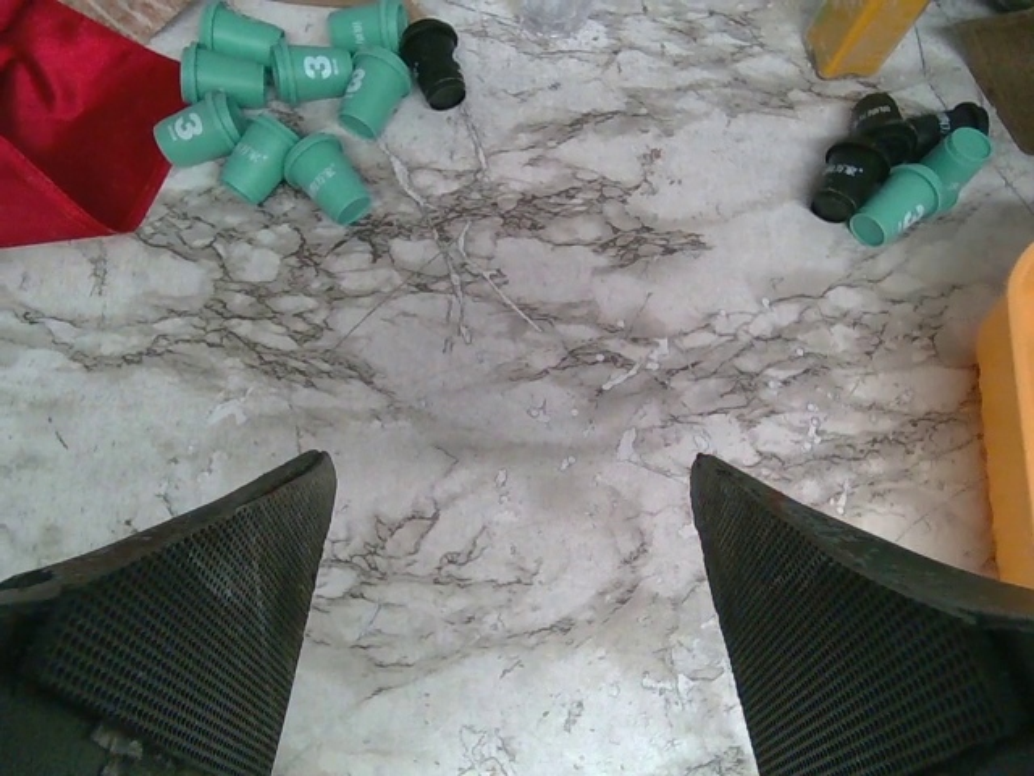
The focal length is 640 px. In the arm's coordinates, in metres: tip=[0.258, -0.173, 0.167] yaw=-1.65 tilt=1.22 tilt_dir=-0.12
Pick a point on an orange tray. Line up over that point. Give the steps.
Orange tray: pixel (1007, 332)
Spot straight below the gripper: (474, 540)
Offset right in the image ≈ 0.249 m
Offset up in the image ≈ 0.091 m
Image right, in the arm's axes = (cos(yaw), sin(yaw)) = (cos(-1.65), sin(-1.65)) = (-0.079, -0.997)
Image up, in the arm's axes = (-sin(yaw), cos(yaw)) = (0.997, -0.079)
Move = offset right × image right + offset up × image up = 0.249 × (-0.079, -0.997) + 0.091 × (0.997, -0.079) = (0.071, -0.255) m
Goal = tip + move = (0.258, -0.173) + (0.071, -0.255) = (0.329, -0.428) m
Distance to move = √(0.071² + (-0.255)²) = 0.265 m
Already lined up (within 0.02 m)? 0.265 ≥ 0.02, so no
